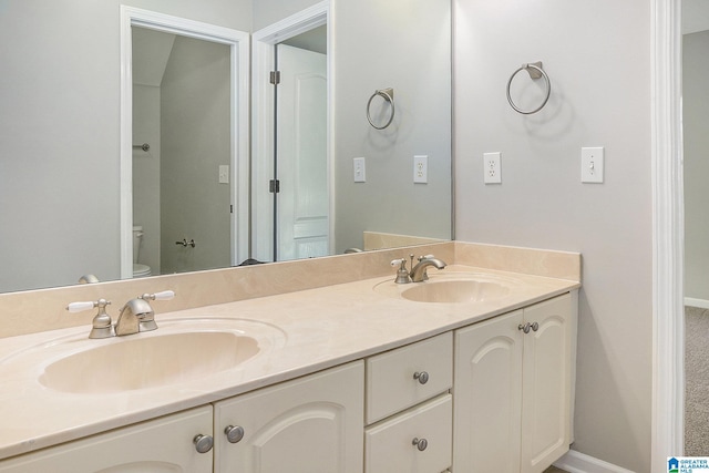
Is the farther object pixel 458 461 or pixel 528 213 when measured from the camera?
pixel 528 213

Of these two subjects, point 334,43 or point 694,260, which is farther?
point 694,260

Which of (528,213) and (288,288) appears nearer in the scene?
(288,288)

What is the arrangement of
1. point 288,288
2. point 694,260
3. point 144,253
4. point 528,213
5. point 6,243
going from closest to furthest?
point 6,243, point 144,253, point 288,288, point 528,213, point 694,260

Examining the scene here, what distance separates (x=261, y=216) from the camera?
1.59 meters

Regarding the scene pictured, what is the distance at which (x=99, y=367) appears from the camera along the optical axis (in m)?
1.05

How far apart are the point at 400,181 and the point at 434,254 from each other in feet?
1.11

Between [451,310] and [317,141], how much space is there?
0.77 meters

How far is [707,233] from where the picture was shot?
3697mm

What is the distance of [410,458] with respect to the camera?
119 centimetres

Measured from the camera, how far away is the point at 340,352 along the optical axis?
102 centimetres

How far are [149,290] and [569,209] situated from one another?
1.43m

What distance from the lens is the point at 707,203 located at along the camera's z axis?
3.72 m

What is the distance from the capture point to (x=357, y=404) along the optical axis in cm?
105

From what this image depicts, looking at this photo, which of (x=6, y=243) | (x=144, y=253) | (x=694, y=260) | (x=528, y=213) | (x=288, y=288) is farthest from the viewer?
(x=694, y=260)

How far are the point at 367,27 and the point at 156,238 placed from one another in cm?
116

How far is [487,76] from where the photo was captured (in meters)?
2.02

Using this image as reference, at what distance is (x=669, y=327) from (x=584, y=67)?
92 cm

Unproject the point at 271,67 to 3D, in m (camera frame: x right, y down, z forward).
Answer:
(-0.26, -0.54, 1.59)

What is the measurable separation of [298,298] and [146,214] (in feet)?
1.63

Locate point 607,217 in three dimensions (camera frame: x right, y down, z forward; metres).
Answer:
(0.87, -0.06, 1.71)

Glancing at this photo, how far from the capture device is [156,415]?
765 millimetres

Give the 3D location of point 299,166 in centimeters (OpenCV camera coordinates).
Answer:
(-19, -24, 171)
